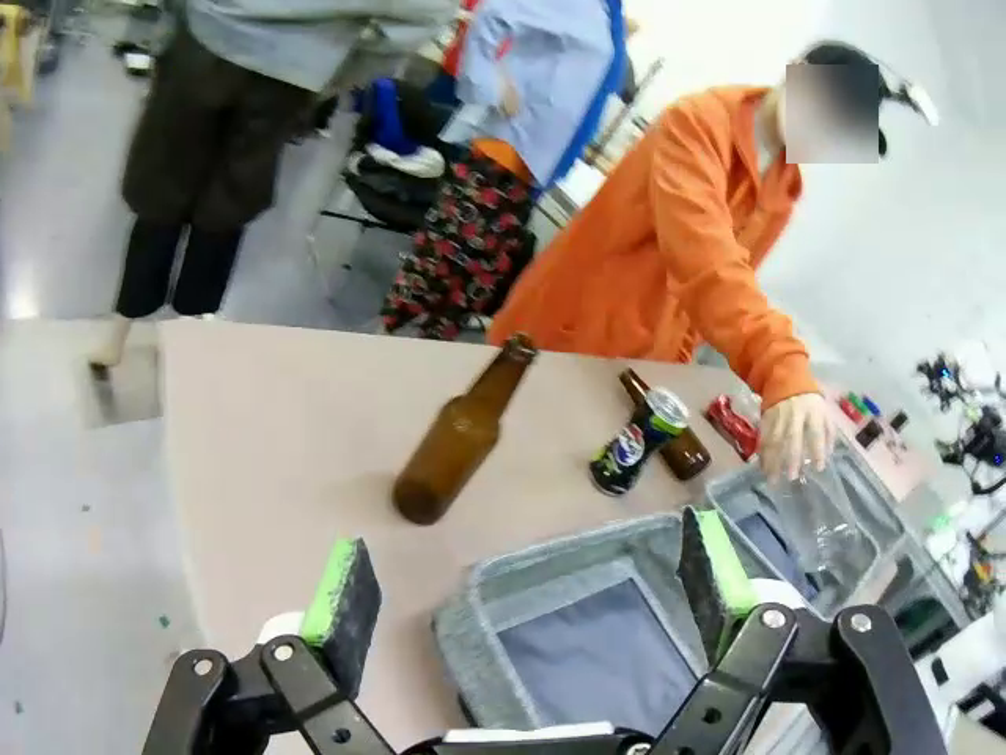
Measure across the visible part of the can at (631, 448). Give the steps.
Physical size ≈ 13.7 cm
Edges: (597, 486), (678, 398)
Apparent size = √((678 − 597)² + (486 − 398)²) = 120 px
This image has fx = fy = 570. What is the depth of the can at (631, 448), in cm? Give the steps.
Depth = focal length × physical size / apparent size = 570 × 13.7 / 120 = 65.1 cm
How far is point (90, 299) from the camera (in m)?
1.45
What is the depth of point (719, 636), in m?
0.10
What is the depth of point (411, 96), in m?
2.08
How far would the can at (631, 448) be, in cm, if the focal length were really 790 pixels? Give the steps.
Depth = focal length × physical size / apparent size = 790 × 13.7 / 120 = 90.2 cm
